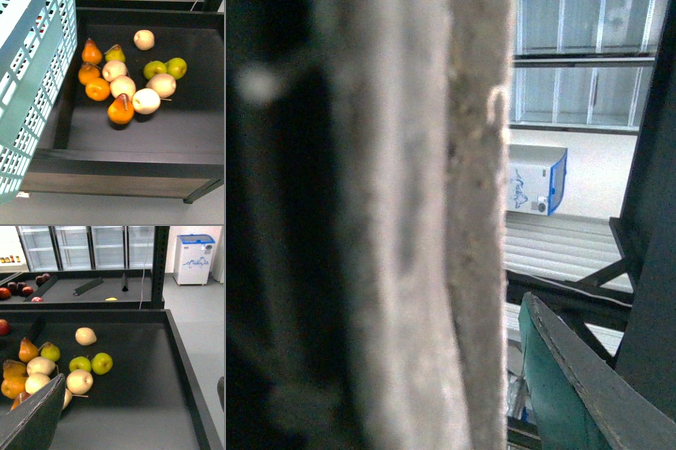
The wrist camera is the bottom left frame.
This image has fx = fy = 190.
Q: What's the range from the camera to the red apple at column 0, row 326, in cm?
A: Looks like 91.5 cm.
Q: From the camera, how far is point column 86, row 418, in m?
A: Estimated at 0.528 m.
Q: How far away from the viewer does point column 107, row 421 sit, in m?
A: Somewhere near 0.516 m.
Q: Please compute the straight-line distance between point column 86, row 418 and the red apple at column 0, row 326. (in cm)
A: Just about 66.2 cm.
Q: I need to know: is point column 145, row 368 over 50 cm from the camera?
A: yes
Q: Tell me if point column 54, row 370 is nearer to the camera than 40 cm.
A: no
